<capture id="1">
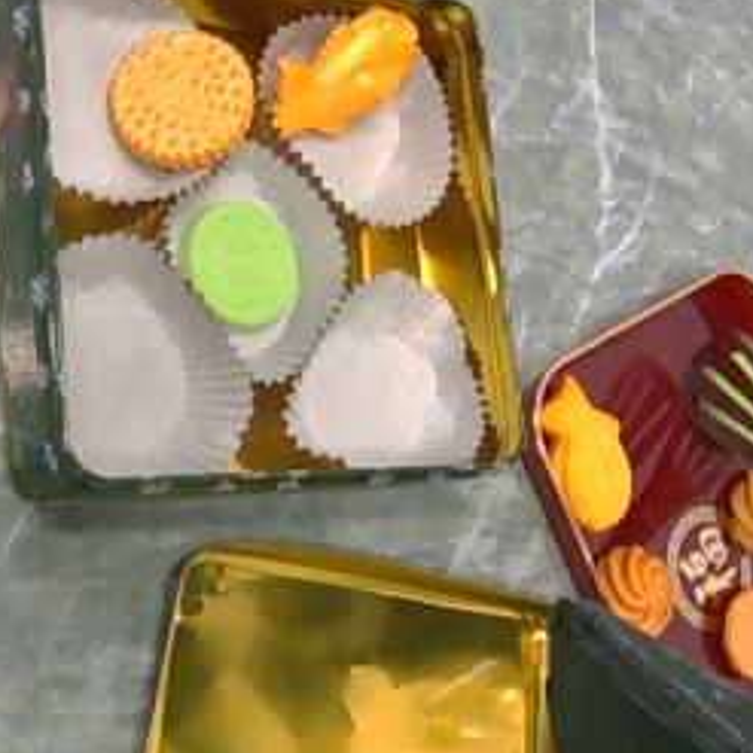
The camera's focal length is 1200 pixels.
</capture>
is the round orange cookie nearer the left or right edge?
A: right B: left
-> B: left
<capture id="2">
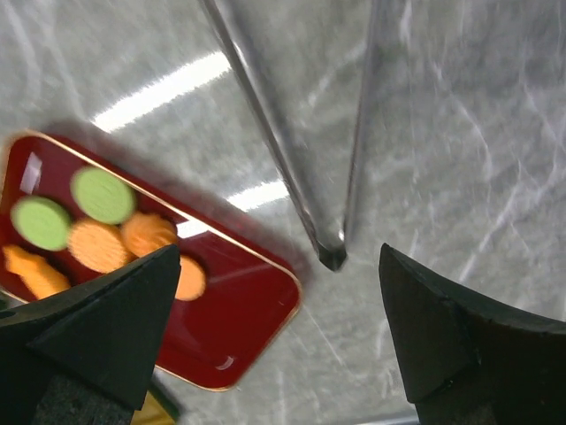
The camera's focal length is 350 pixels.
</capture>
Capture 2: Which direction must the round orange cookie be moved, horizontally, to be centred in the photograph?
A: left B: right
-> B: right
